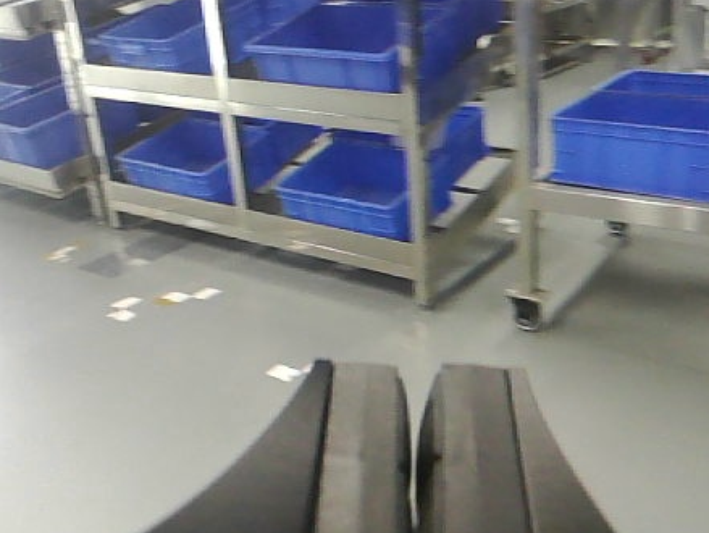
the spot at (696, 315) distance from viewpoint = 2.0 m
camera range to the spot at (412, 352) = 2.0 m
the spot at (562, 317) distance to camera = 2.1 m
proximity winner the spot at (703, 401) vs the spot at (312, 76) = the spot at (703, 401)
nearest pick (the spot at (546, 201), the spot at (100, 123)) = the spot at (546, 201)
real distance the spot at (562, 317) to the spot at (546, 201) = 0.4 m
